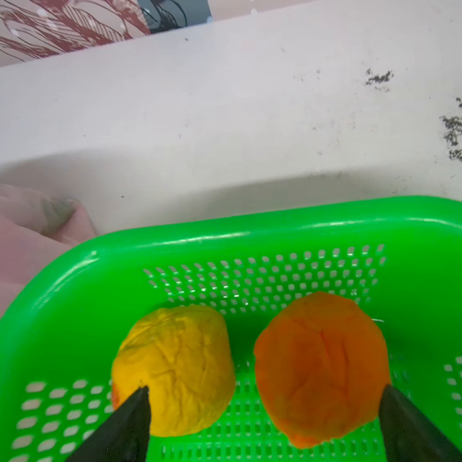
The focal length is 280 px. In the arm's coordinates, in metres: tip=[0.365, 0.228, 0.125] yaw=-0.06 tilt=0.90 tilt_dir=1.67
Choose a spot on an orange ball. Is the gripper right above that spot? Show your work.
Orange ball: at (322, 361)
Going straight down, the gripper lands at: (278, 395)
Gap right in the picture ≈ 0.020 m
Gap up in the picture ≈ 0.012 m
Picture right, in the arm's axes = (cos(yaw), sin(yaw)) = (cos(-0.06), sin(-0.06)) = (0.998, -0.060)
Picture up, in the arm's axes = (-sin(yaw), cos(yaw)) = (0.060, 0.998)
Move = gap right × picture right + gap up × picture up = 0.020 × (0.998, -0.060) + 0.012 × (0.060, 0.998) = (0.021, 0.011) m
Target = tip + move = (0.365, 0.228) + (0.021, 0.011) = (0.386, 0.239) m
Distance to move = √(0.021² + 0.011²) = 0.024 m
Lined up (within 0.02 m)? 0.024 ≥ 0.02, so no
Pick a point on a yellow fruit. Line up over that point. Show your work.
Yellow fruit: at (173, 357)
Going straight down, the gripper lands at: (278, 395)
Gap right in the picture ≈ -0.054 m
Gap up in the picture ≈ 0.015 m
Picture right, in the arm's axes = (cos(yaw), sin(yaw)) = (cos(-0.06), sin(-0.06)) = (0.998, -0.060)
Picture up, in the arm's axes = (-sin(yaw), cos(yaw)) = (0.060, 0.998)
Move = gap right × picture right + gap up × picture up = -0.054 × (0.998, -0.060) + 0.015 × (0.060, 0.998) = (-0.053, 0.018) m
Target = tip + move = (0.365, 0.228) + (-0.053, 0.018) = (0.312, 0.246) m
Distance to move = √((-0.053)² + 0.018²) = 0.056 m
Lined up before moving (within 0.02 m)? 0.056 ≥ 0.02, so no
